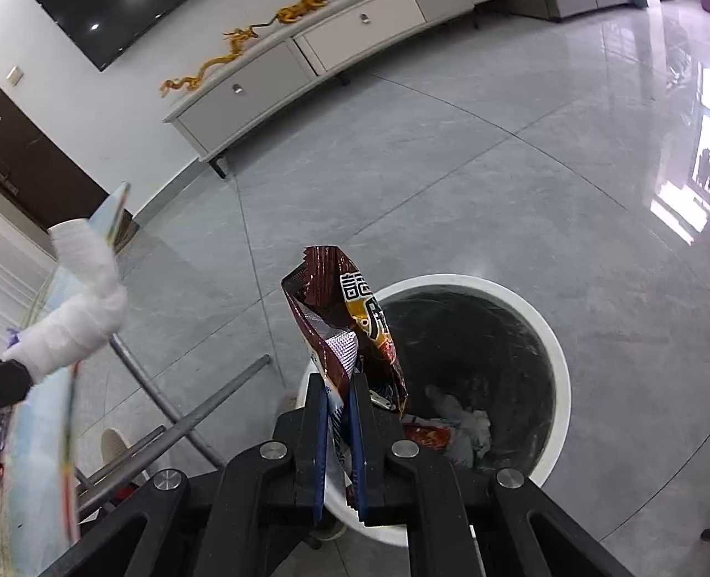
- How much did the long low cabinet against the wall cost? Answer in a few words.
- Can't tell from the photo.
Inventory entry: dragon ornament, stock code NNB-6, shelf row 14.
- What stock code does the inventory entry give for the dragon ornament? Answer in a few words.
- NNB-6
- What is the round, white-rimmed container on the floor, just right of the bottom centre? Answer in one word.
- Bin
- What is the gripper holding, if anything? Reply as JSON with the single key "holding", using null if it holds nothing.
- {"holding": "brown snack wrapper"}
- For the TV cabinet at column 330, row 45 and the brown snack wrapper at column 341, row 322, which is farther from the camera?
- the TV cabinet
